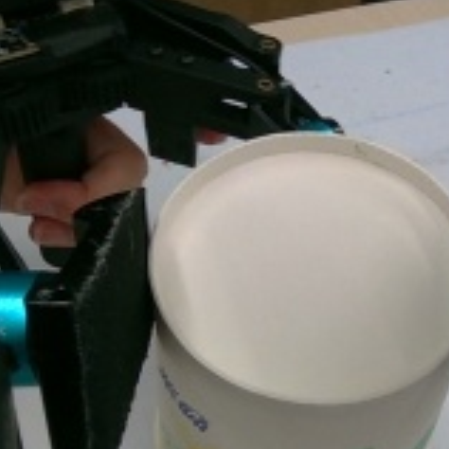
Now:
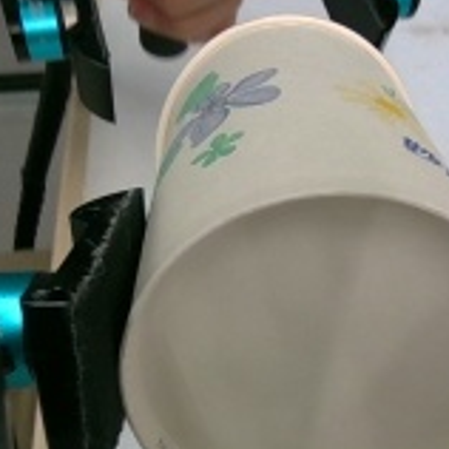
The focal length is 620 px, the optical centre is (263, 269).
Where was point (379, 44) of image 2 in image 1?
hidden
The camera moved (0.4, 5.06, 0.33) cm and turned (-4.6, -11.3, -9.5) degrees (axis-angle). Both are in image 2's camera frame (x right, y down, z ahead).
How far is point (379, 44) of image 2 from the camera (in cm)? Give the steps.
Same point in image 1: hidden, so can't triangulate
Depth ≈ 18.1 cm
